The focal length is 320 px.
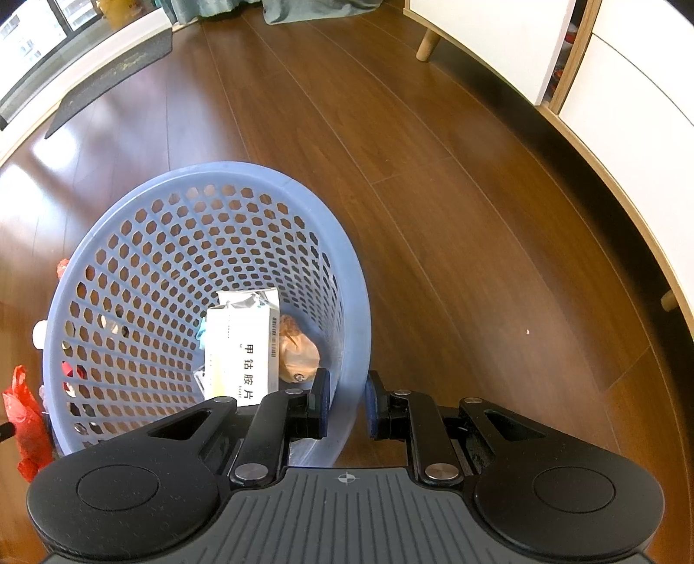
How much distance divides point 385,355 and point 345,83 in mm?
511

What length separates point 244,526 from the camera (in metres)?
0.043

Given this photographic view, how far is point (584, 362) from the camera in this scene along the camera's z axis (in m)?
0.299

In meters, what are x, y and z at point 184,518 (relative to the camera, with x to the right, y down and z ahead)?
(-0.029, 0.036, 0.041)

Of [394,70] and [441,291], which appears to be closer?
[441,291]

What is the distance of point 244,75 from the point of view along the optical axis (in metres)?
0.555

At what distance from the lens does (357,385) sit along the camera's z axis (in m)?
0.127

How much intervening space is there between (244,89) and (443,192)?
1.593 ft

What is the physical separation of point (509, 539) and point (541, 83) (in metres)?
0.779

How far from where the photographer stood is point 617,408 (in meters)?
0.273

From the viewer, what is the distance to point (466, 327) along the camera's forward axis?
329mm

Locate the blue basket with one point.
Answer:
[129, 243]

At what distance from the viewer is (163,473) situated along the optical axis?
0.169ft

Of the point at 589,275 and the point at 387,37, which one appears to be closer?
the point at 589,275

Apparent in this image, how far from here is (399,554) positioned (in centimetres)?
3.9

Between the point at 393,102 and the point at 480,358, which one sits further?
the point at 393,102

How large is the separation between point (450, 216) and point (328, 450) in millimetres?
338

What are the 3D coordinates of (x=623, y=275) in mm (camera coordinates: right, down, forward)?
(386, -50, 325)
